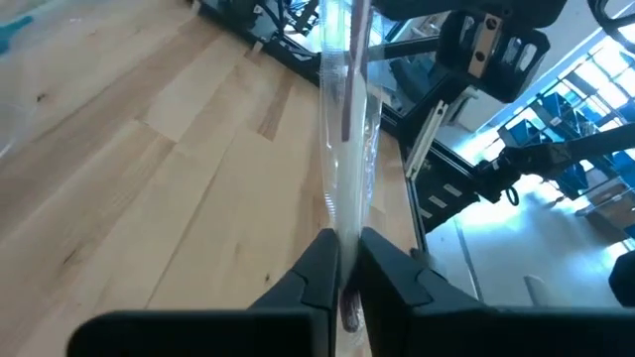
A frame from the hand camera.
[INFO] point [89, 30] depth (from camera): 0.335 m.
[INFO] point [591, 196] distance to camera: 4.408 m.
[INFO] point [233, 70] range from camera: 0.447 m.
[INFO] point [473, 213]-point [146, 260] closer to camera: Point [146, 260].
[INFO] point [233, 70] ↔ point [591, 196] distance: 5.571 m.
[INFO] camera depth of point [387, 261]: 0.079 m.
